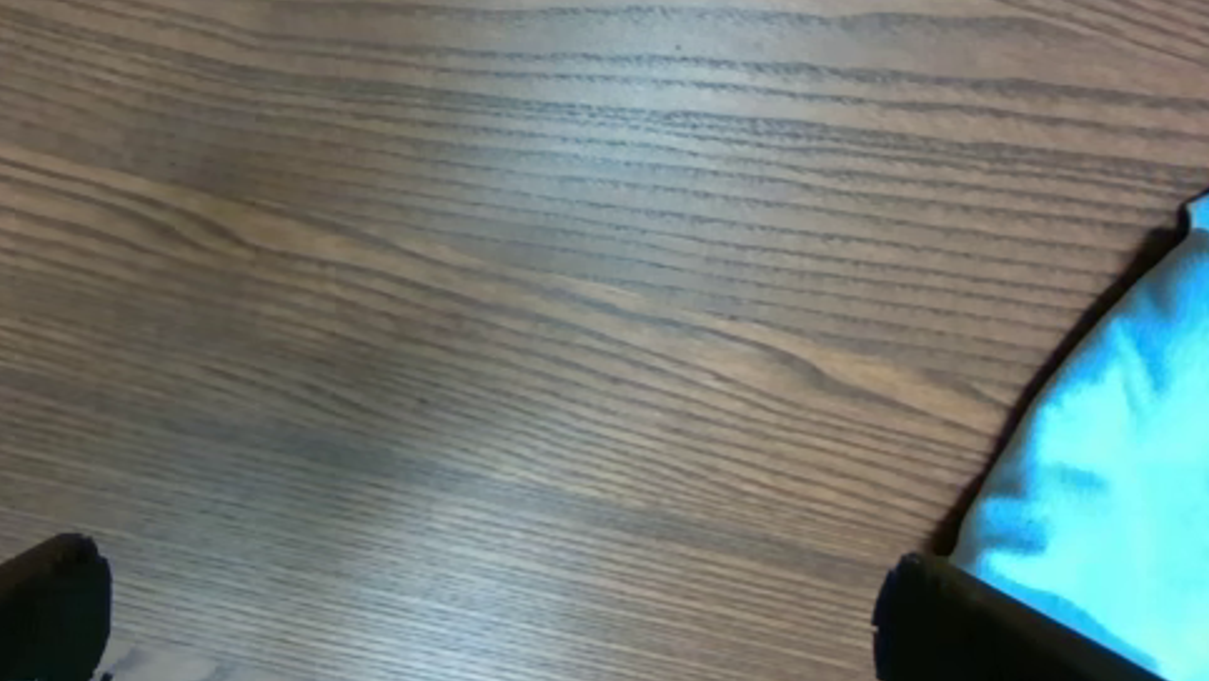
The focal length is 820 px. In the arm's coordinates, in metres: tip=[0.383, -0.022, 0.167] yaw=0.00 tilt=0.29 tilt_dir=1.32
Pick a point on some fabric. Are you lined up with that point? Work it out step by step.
Fabric: at (1132, 517)
Going straight down, the gripper lands at: (456, 308)
Error right in the picture ≈ 0.235 m
Error up in the picture ≈ -0.073 m
Picture right, in the arm's axes = (cos(yaw), sin(yaw)) = (cos(0.00), sin(0.00)) = (1.000, 0.000)
Picture up, in the arm's axes = (-sin(yaw), cos(yaw)) = (0.000, 1.000)
Move = error right * picture right + error up * picture up = 0.235 * (1.000, 0.000) + (-0.073) * (0.000, 1.000) = (0.235, -0.073) m
Goal = tip + move = (0.383, -0.022) + (0.235, -0.073) = (0.618, -0.095) m
Length of the move = sqrt(0.235^2 + (-0.073)^2) = 0.246 m
Lined up (within 0.02 m)? 0.246 >= 0.02, so no
